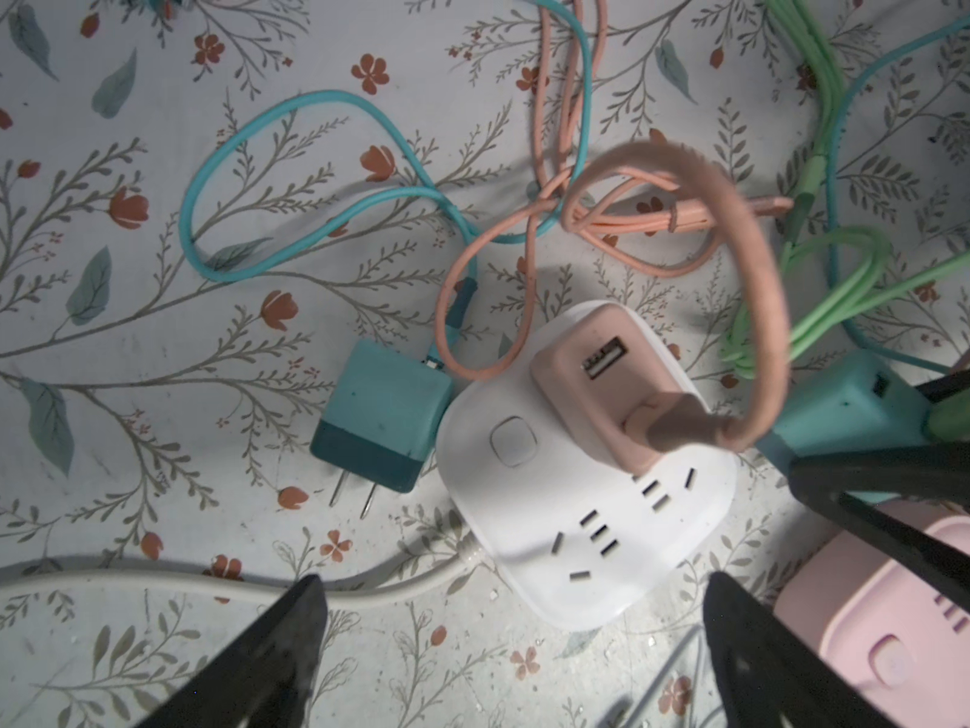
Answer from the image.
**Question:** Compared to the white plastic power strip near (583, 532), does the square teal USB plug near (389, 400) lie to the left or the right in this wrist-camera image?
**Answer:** Left.

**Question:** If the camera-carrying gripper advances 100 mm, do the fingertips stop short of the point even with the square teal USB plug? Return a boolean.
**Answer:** False

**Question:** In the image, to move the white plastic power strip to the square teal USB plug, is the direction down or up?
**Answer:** Up.

